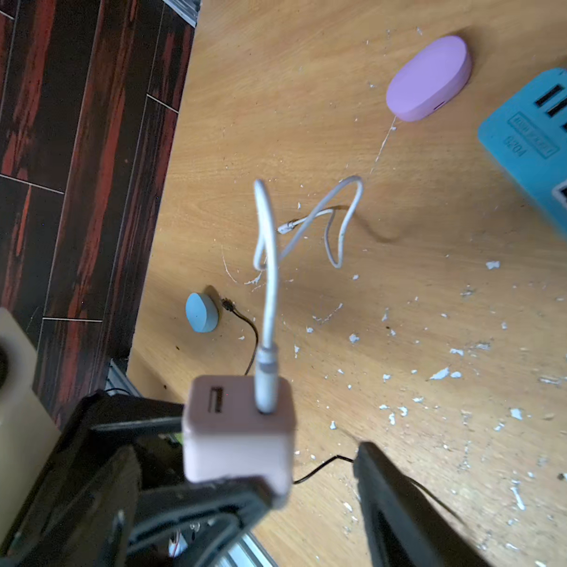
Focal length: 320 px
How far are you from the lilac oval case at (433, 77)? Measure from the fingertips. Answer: 29.4 cm.
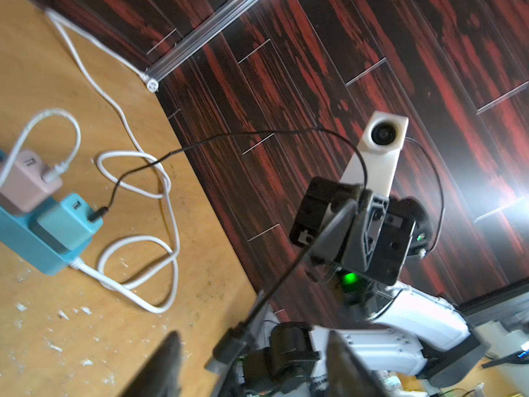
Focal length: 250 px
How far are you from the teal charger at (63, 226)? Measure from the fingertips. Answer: 22.2 cm.
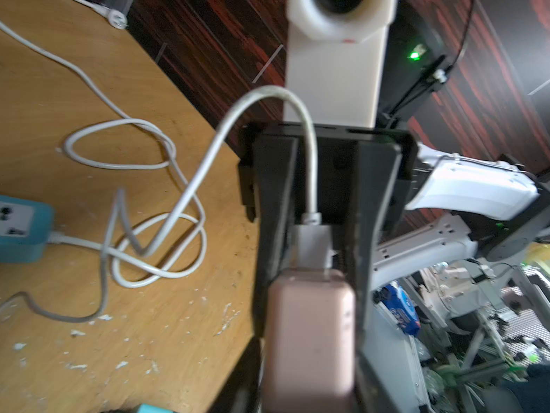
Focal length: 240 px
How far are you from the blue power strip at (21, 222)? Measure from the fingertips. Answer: 28.7 cm.
